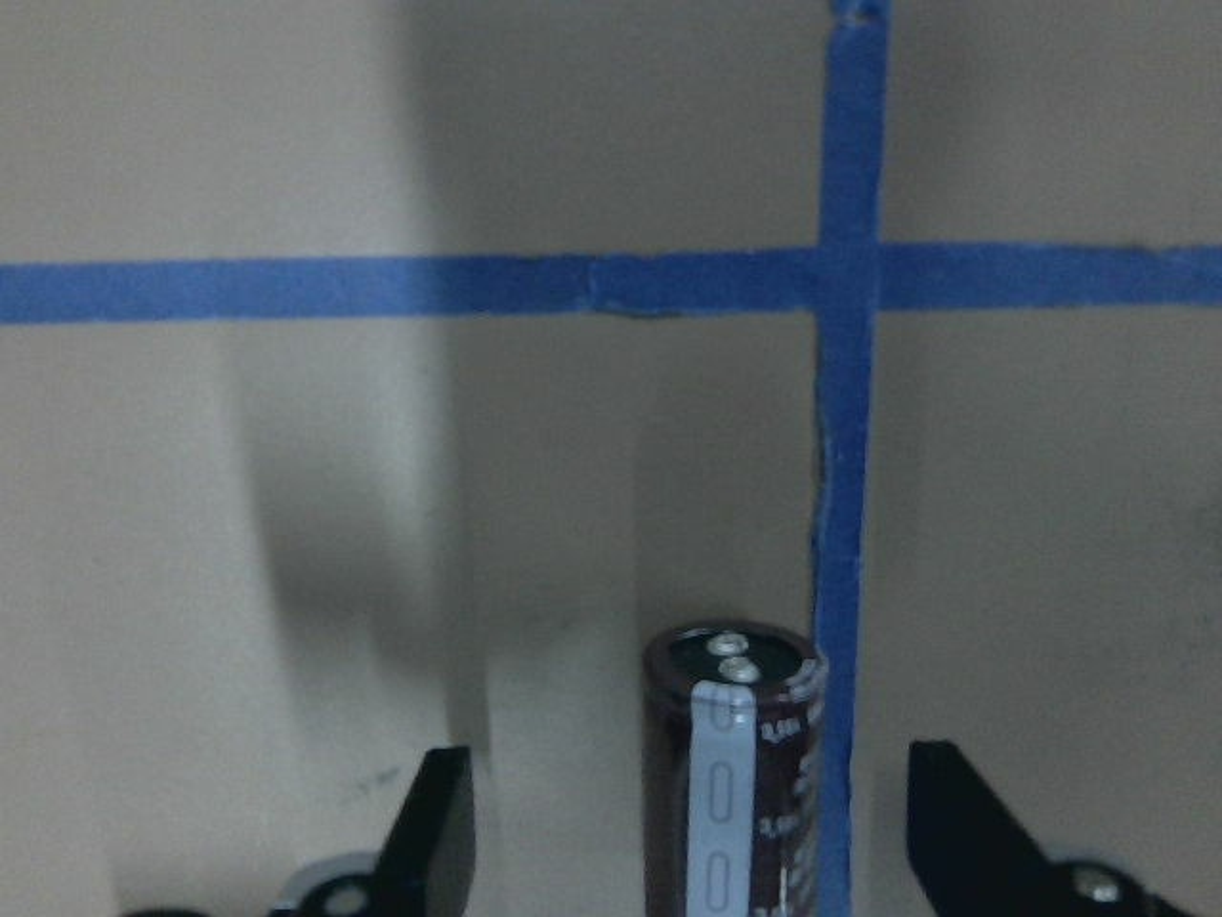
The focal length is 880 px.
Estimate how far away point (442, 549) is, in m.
0.159
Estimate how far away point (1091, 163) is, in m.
0.146
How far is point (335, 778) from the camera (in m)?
0.170
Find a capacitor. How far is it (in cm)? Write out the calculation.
Location: (736, 767)
Edge pixels: (644, 768), (818, 768)
Size in the image = 818 - 644 = 174 px
True size ~ 2.9 cm
Depth = focal length * true size / size in the image = 880 * 2.9 / 174 = 14.7 cm
